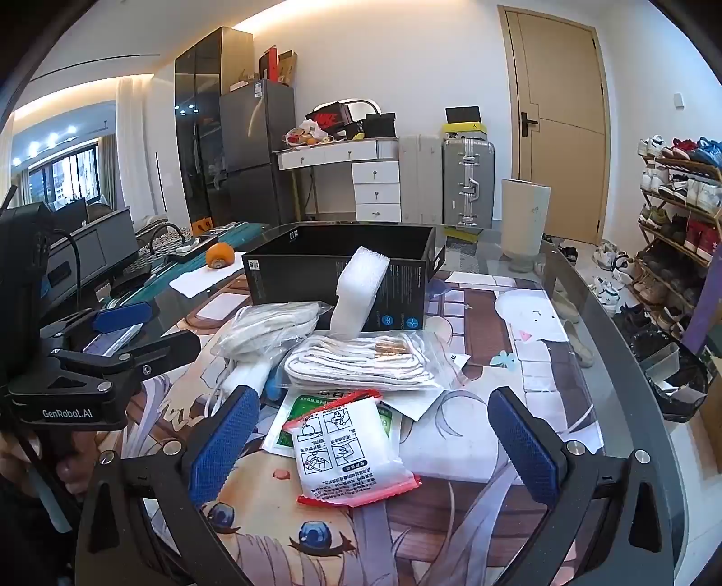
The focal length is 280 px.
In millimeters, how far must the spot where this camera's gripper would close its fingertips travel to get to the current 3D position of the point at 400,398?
50

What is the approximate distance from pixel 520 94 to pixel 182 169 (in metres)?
3.373

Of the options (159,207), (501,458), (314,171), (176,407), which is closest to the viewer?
(501,458)

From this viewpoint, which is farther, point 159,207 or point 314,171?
point 159,207

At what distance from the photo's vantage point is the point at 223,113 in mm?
1701

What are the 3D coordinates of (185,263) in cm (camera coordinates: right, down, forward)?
(-46.0, -11.8, 55.2)

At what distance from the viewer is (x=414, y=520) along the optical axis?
0.372 feet

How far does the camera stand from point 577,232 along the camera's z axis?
75.49 inches

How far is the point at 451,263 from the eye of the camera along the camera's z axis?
40.9cm

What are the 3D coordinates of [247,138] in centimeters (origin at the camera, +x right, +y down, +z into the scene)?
(-107.6, -146.9, 181.8)

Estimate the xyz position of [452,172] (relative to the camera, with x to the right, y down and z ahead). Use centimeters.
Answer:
(51.9, -93.4, 162.8)

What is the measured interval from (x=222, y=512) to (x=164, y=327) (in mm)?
274

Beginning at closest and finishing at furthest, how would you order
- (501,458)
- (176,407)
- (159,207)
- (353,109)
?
(501,458) → (176,407) → (353,109) → (159,207)

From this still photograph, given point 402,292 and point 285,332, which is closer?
point 285,332

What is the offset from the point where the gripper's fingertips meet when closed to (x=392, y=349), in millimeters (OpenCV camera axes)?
(12, -11, 63)

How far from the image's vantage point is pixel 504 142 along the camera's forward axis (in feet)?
5.752

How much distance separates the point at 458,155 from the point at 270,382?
1.842 metres

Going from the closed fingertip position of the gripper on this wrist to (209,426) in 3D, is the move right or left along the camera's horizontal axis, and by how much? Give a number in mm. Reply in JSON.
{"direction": "left", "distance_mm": 53}

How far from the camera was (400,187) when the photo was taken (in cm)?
180.2

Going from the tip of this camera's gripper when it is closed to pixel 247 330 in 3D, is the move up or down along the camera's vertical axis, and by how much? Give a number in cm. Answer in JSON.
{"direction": "up", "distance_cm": 2.5}

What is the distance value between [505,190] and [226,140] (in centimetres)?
250.7

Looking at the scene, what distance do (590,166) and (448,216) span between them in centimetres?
147.0

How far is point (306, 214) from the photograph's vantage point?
249.8 cm

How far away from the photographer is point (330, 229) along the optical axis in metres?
0.348

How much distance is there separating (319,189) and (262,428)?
8.492 feet

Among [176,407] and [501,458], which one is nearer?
[501,458]

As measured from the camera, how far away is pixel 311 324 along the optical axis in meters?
0.200
